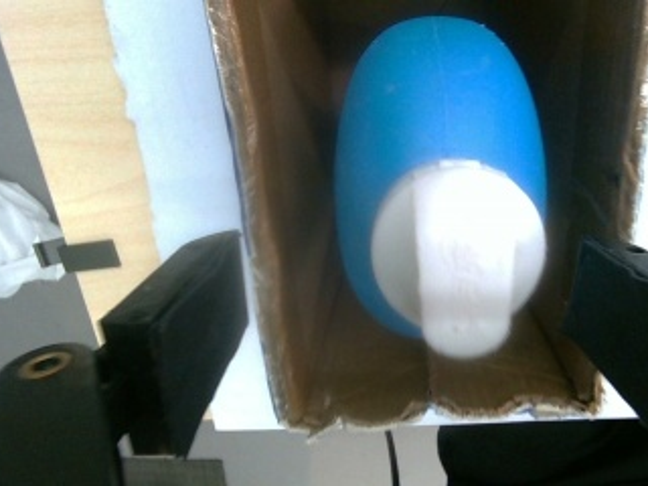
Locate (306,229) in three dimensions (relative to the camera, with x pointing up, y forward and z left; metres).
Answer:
(0.005, 0.157, 0.006)

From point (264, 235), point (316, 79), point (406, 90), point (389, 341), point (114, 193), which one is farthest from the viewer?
point (114, 193)

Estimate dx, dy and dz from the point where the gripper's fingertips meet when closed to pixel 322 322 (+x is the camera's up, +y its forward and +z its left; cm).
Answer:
(-2.2, 5.4, 2.0)

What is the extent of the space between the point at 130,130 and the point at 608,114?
28.2 cm

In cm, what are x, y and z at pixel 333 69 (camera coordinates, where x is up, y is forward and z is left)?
(9.7, 24.6, -0.6)

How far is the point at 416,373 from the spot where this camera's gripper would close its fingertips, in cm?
4.6

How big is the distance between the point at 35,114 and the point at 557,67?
321mm

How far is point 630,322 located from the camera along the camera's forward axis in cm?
7.3

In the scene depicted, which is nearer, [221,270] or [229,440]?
[221,270]

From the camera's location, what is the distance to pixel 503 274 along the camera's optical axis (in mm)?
64

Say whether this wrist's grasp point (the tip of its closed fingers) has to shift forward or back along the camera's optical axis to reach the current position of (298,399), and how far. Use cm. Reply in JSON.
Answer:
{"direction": "forward", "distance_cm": 2.3}

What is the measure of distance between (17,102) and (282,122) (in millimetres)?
1082

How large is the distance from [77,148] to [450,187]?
0.32m

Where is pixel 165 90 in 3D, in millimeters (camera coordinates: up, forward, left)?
(93, 275, 95)

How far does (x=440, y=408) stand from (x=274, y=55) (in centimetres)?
11.7

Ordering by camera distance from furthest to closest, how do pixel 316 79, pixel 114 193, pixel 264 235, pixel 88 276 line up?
pixel 88 276
pixel 114 193
pixel 316 79
pixel 264 235

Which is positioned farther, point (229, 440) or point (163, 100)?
point (229, 440)

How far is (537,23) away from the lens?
0.508 feet

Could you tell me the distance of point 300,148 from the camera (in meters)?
0.16

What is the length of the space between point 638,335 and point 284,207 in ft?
0.31

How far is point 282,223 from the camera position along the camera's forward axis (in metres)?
0.13

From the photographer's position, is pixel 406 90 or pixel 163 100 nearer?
pixel 406 90

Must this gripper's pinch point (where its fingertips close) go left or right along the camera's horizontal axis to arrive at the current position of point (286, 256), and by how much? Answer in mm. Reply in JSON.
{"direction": "left", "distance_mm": 31}

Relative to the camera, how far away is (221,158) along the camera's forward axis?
28.4 centimetres

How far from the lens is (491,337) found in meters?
0.07

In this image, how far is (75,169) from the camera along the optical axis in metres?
0.32

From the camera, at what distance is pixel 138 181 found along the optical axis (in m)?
0.31
